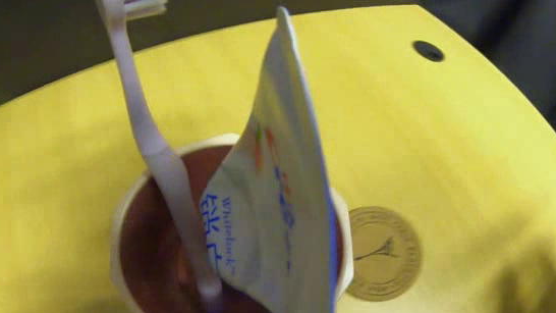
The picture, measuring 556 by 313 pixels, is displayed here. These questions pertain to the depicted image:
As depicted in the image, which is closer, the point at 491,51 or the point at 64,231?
the point at 64,231

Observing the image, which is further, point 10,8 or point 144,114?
point 10,8

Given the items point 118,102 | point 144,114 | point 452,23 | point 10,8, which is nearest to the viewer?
point 144,114

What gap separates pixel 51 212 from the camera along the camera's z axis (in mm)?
245

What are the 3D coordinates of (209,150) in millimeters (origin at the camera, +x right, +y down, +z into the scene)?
(-24, -3, 115)

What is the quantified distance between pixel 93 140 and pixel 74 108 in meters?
0.061

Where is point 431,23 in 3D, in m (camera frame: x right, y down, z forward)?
(0.284, -0.277, 0.505)

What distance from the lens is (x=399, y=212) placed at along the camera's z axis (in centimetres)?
29.2

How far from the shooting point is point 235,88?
0.351 meters

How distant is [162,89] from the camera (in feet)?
1.111

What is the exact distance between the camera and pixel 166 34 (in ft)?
1.177

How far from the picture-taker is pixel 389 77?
39.8 centimetres

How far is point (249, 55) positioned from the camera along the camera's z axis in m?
0.383

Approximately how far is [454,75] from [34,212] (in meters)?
0.569

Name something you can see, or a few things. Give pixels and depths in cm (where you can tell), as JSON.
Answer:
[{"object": "paper cup", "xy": [137, 251], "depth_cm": 9.1}, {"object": "toothpaste tube", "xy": [275, 210]}, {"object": "toothbrush", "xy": [146, 118], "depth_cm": 7.9}, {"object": "round coaster", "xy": [384, 252], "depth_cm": 26.7}]

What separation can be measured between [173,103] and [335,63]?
8.16 inches

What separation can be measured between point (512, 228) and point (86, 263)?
17.49 inches

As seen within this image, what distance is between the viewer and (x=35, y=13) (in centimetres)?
21.3
